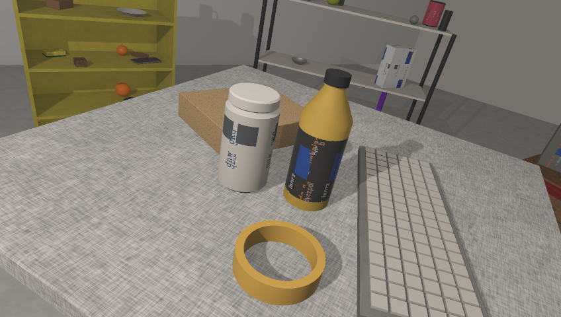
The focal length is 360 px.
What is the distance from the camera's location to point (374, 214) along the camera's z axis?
18.09 inches

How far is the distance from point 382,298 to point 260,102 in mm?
242

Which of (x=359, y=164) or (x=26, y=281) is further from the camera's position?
(x=359, y=164)

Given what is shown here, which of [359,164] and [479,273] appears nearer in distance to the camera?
[479,273]

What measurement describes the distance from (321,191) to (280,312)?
0.168 m

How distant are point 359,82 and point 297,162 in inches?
58.17

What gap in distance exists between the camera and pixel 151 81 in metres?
2.234

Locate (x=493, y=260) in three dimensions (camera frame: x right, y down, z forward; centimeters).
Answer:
(26.8, 12.9, 45.1)

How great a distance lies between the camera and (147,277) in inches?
13.31

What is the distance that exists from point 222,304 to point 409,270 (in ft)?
0.657

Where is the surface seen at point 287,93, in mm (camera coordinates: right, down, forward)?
(16, -153, 842)

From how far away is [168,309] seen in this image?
12.33 inches

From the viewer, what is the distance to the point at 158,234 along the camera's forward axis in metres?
0.386

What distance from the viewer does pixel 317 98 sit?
0.416 metres

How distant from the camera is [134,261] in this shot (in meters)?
0.350

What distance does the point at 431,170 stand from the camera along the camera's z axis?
23.80 inches

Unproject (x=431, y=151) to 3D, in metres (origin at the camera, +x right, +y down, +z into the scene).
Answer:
(0.297, -0.014, 0.705)

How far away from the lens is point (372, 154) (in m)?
0.609

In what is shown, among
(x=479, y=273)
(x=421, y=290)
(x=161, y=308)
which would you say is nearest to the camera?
(x=161, y=308)

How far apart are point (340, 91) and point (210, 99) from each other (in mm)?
280

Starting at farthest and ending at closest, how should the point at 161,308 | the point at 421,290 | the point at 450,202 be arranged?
the point at 450,202 > the point at 421,290 > the point at 161,308

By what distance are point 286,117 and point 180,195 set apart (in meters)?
0.237

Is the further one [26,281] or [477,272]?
[477,272]
